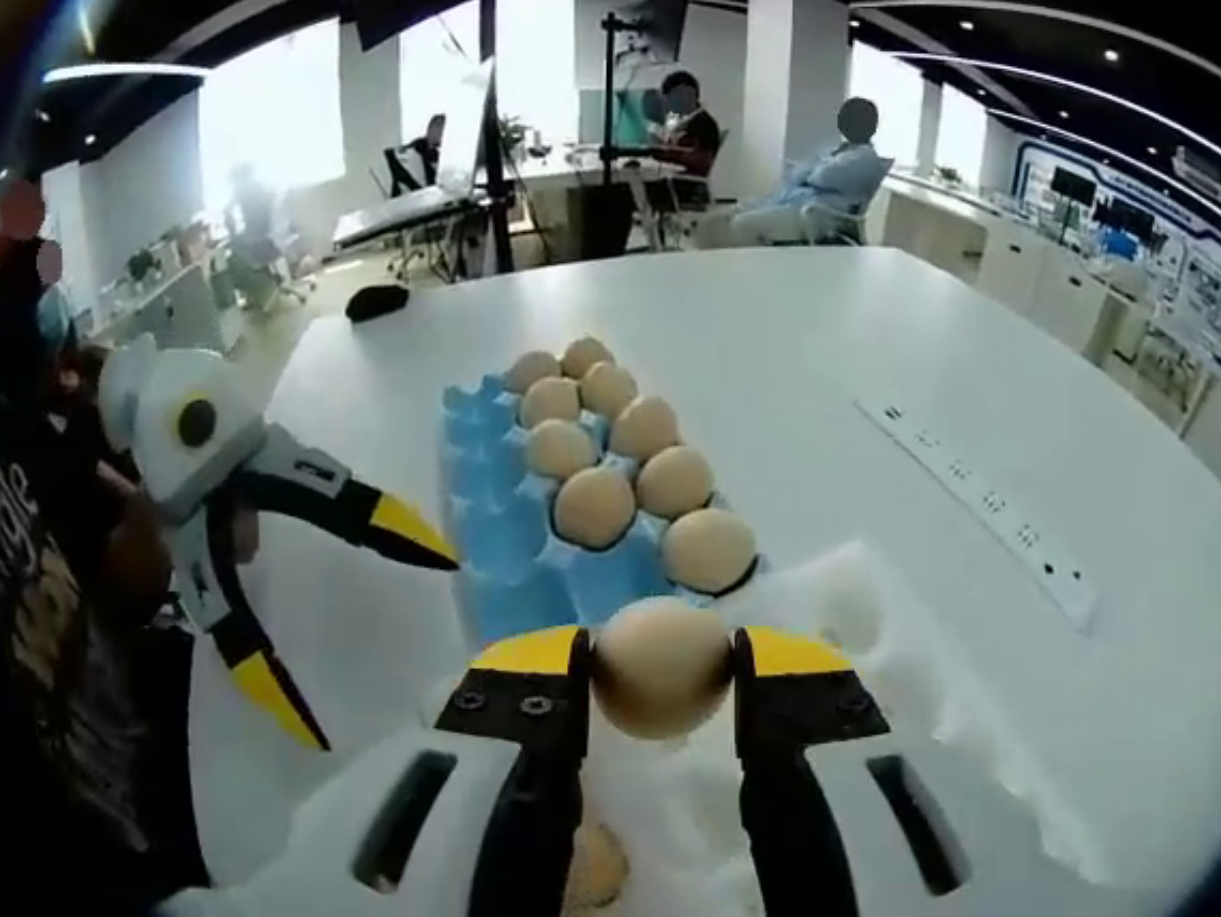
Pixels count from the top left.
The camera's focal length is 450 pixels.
Would moving the power strip left or right bring it to the horizontal centre of the image?
left
Is the tan egg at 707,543 broader than 1 inch? Answer yes or no.
yes
In relation to the blue egg tray at 521,583, is the power strip right or left in the image?
right
Could you check if the blue egg tray at 521,583 is to the left or right of the tan egg in this image?
left
